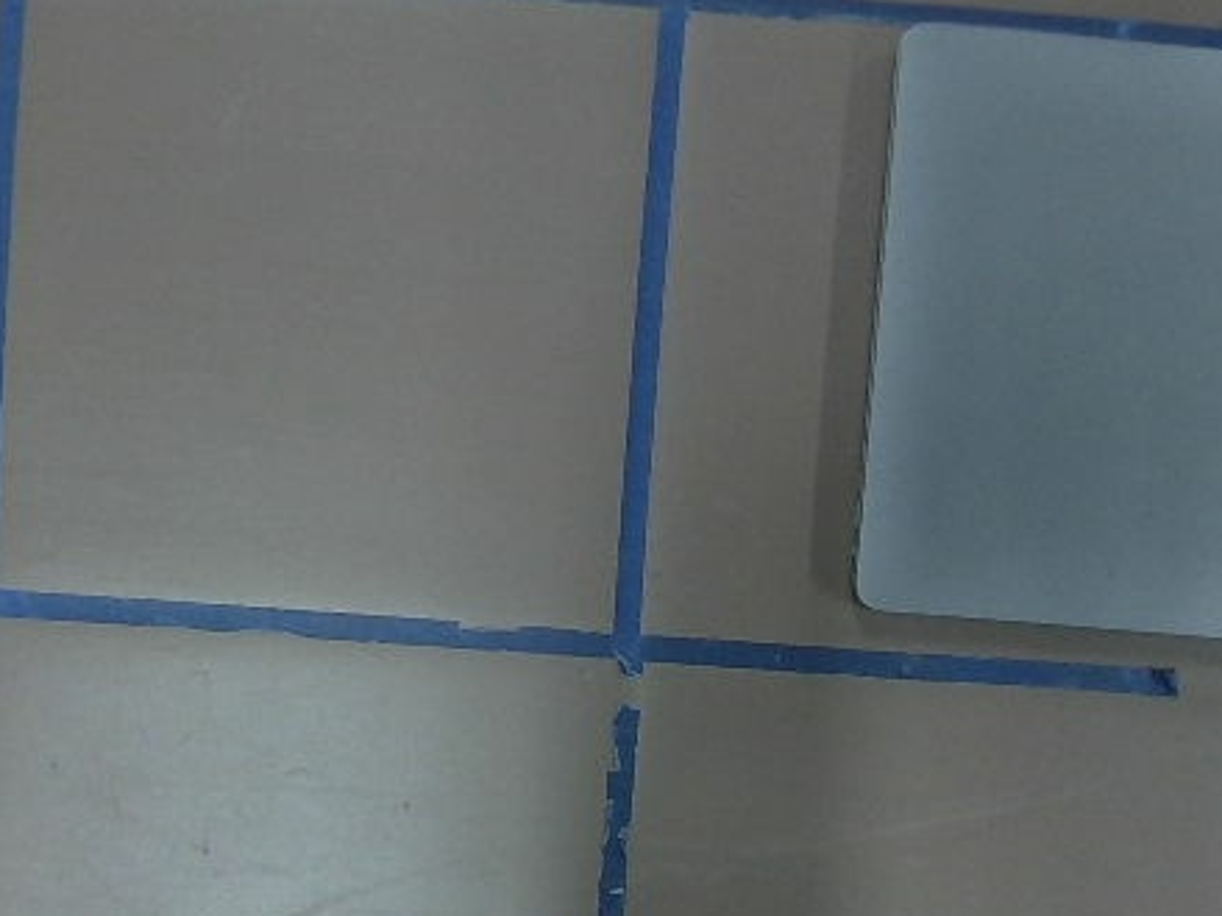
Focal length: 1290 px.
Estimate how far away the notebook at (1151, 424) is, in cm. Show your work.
Real span ≈ 21.3 cm
Endpoints: (1135, 630), (1181, 47)
Span in pixels = sqrt((1181 - 1135)^2 + (630 - 47)^2) = 585 px
Distance from the camera = focal length * real span / span in pixels = 1290 * 21.3 / 585 = 47.0 cm
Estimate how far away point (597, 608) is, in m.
0.475
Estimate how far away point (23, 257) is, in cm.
46.7
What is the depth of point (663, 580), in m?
0.475
